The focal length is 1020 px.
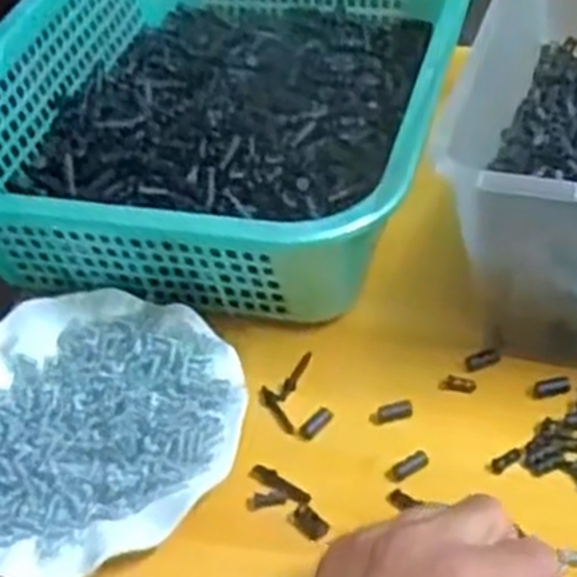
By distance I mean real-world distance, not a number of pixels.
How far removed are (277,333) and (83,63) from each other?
0.288 metres

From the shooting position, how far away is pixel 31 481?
0.521m

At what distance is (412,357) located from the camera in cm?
57.3

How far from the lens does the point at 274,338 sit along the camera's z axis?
1.949 ft

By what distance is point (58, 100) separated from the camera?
730 mm

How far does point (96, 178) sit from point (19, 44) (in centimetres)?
12.6

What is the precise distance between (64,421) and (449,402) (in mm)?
205

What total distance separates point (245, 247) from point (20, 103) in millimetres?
224

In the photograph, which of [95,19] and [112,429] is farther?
[95,19]

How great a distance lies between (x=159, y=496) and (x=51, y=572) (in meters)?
0.061

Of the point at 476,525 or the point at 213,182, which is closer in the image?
the point at 476,525

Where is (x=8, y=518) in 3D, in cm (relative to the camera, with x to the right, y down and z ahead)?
(-13.7, 11.3, 51.0)

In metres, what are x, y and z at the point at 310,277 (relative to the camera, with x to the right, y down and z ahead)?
(0.012, -0.006, 0.569)

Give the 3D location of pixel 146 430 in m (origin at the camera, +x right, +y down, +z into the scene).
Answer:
(-0.073, 0.074, 0.531)

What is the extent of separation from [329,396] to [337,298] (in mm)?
60

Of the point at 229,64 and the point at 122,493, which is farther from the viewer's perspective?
the point at 229,64

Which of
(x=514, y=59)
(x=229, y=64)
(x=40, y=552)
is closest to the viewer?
(x=40, y=552)

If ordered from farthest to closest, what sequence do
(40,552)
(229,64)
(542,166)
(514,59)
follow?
(229,64) > (514,59) > (542,166) > (40,552)

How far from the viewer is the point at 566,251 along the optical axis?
56.2 cm

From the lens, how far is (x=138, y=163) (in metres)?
0.642

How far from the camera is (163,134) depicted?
66.0 cm

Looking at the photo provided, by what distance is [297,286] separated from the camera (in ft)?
1.869

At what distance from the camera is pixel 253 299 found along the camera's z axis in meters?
0.582
